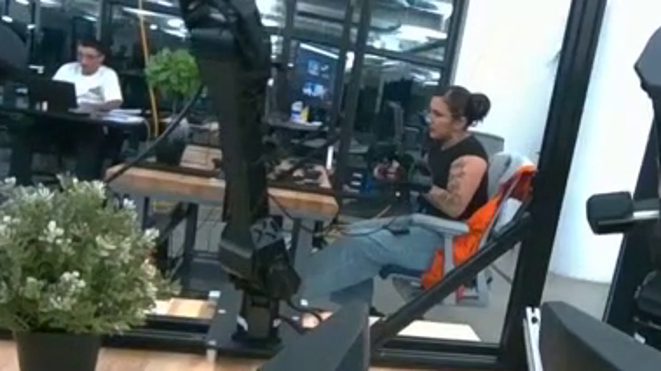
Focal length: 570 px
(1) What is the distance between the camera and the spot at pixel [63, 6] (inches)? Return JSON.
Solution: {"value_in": 149.6}
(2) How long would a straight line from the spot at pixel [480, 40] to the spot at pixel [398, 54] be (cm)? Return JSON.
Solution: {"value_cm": 54.1}
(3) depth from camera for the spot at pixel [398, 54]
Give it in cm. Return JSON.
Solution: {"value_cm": 372.3}
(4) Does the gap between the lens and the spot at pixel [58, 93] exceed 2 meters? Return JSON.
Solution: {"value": true}
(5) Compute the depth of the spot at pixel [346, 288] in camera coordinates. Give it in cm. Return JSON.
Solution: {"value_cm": 231.0}
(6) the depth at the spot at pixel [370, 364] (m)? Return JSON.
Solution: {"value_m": 0.745}
